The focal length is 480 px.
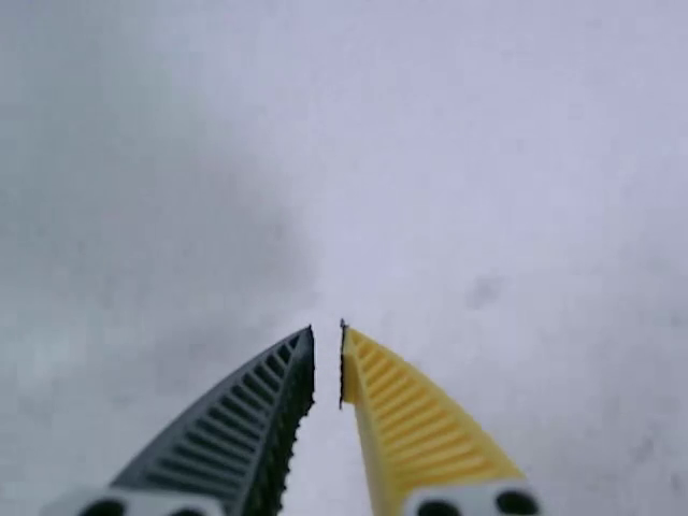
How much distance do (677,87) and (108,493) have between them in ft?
0.686

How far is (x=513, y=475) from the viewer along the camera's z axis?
0.274ft

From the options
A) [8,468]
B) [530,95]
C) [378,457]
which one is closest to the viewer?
[378,457]

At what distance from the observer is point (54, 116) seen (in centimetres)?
13.5

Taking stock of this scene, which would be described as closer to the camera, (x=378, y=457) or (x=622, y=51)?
(x=378, y=457)

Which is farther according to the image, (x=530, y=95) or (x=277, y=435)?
(x=530, y=95)

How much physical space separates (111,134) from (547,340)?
148 mm

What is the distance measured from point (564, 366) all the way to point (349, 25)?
13.0 cm

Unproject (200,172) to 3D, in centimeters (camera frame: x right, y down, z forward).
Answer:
(-4.2, -2.5, 14.2)

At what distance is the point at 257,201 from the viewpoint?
0.474ft

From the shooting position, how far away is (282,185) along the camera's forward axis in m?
0.146

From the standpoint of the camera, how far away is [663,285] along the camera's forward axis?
0.555ft

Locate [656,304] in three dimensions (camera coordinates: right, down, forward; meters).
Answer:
(0.108, 0.016, 0.168)

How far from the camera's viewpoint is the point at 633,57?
0.561ft

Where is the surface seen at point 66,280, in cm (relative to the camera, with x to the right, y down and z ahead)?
(-7.7, 0.6, 13.4)

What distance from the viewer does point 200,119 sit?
142 millimetres

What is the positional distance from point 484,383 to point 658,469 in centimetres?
7.0

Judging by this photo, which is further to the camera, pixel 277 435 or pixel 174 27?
pixel 174 27

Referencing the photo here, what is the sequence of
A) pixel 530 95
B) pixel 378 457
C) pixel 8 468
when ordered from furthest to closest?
1. pixel 530 95
2. pixel 8 468
3. pixel 378 457

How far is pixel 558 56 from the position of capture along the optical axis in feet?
0.543

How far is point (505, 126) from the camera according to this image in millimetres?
161

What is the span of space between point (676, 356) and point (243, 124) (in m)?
0.165
